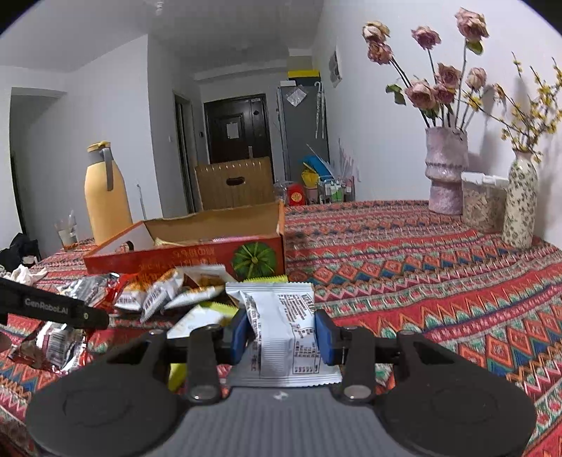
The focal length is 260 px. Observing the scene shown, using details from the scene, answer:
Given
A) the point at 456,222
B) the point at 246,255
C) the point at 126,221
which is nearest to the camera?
the point at 246,255

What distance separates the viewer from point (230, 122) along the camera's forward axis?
4.424 metres

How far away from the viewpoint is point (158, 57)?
7.632ft

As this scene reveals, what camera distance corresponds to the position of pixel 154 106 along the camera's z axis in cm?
244.9

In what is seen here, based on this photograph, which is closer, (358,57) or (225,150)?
(358,57)

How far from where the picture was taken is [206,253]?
0.326 m

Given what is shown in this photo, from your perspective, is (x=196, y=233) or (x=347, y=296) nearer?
(x=347, y=296)

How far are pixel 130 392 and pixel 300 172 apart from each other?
3.195 metres

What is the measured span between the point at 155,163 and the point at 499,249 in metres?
3.054

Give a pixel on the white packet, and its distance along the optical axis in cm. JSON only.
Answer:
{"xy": [285, 327], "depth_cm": 12.5}

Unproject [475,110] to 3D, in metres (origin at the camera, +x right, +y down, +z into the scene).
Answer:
(0.367, -0.272, 0.338)

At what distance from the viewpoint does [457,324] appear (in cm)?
21.9

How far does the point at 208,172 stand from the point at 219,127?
151.46 inches

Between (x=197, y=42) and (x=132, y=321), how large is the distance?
3.958m

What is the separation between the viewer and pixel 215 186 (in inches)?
49.54

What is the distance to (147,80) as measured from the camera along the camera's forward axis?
7.165 ft

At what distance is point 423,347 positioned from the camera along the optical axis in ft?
0.251

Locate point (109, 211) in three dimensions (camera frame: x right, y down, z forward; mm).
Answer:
(-503, -123, 633)
